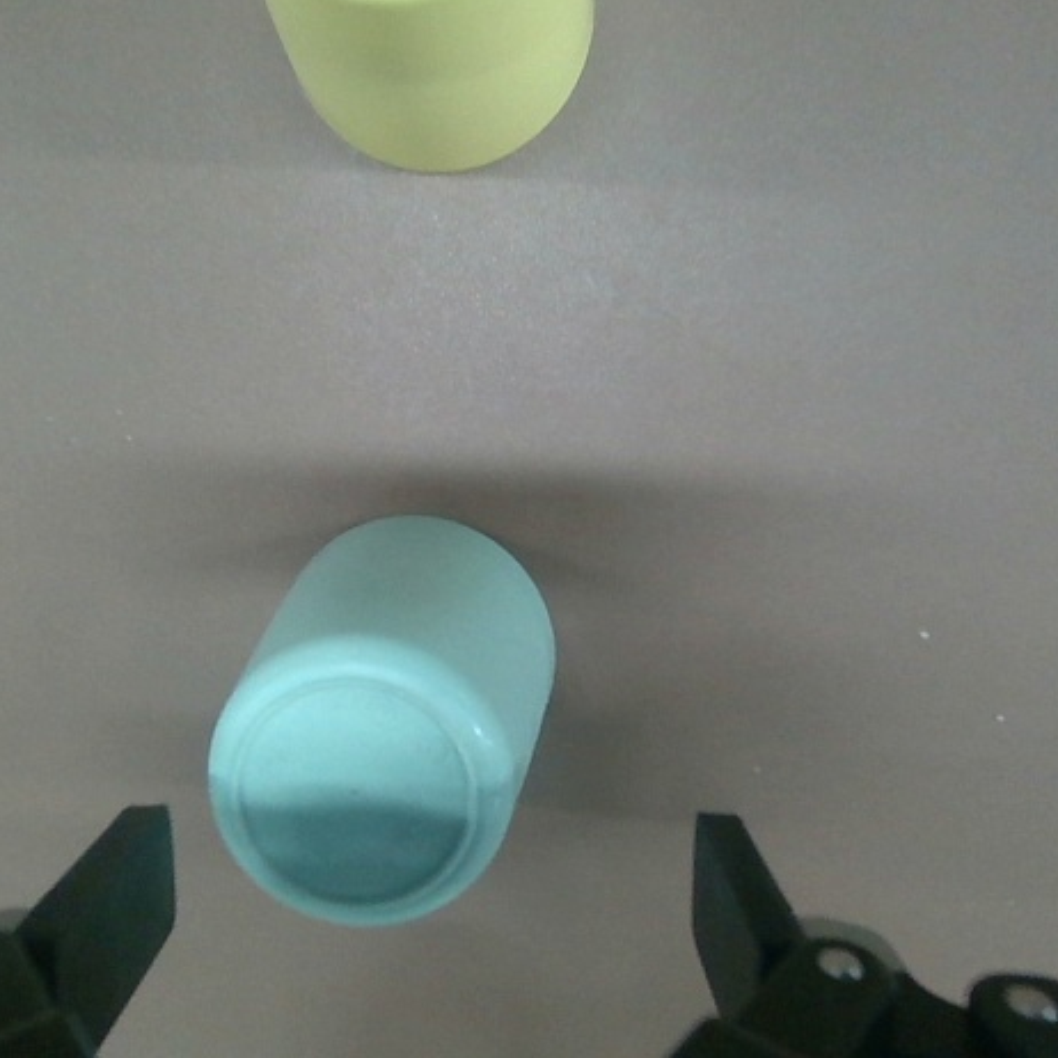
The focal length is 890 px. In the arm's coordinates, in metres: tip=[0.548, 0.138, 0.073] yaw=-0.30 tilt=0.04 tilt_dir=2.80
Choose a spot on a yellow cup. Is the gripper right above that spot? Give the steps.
Yellow cup: pixel (436, 62)
Spot straight below the gripper: (442, 834)
Offset right in the image ~ 0.001 m
Offset up in the image ~ 0.143 m
Image right, in the arm's axes = (cos(yaw), sin(yaw)) = (cos(-0.30), sin(-0.30)) = (0.955, -0.296)
Image up, in the arm's axes = (-sin(yaw), cos(yaw)) = (0.296, 0.955)
Move = offset right * image right + offset up * image up = 0.001 * (0.955, -0.296) + 0.143 * (0.296, 0.955) = (0.043, 0.136) m
New position = tip + move = (0.548, 0.138) + (0.043, 0.136) = (0.591, 0.274) m
Distance to move = sqrt(0.043**2 + 0.136**2) = 0.143 m
Lined up (within 0.02 m)? 0.143 >= 0.02, so no
